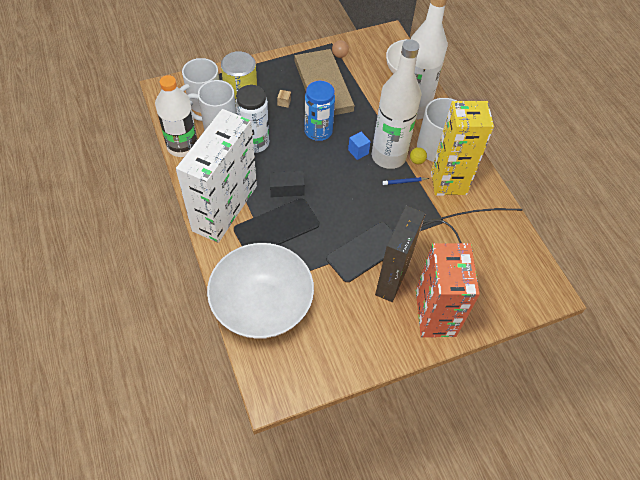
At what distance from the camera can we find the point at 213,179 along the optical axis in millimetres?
1092

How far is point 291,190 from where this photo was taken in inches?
50.60

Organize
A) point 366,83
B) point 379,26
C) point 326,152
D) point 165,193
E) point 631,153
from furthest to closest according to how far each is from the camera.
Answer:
point 631,153
point 165,193
point 379,26
point 366,83
point 326,152

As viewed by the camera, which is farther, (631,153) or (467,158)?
(631,153)

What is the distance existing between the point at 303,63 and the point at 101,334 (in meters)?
1.031

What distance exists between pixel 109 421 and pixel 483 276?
1150mm

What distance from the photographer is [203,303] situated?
6.500 ft

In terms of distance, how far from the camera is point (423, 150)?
1.339 meters

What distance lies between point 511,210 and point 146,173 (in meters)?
1.384

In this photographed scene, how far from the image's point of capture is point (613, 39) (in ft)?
8.832

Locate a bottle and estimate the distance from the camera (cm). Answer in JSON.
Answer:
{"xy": [175, 118], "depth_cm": 125.0}

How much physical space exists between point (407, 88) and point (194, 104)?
493mm

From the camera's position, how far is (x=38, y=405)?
5.896ft

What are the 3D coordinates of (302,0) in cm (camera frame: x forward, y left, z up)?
(275.5, 7.6, 104.0)

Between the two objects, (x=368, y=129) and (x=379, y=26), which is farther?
(x=379, y=26)

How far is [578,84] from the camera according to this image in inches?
100.15

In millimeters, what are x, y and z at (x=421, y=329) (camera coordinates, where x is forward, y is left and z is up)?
(1144, -183, -161)

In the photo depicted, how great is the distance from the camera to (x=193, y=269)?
204.3 cm
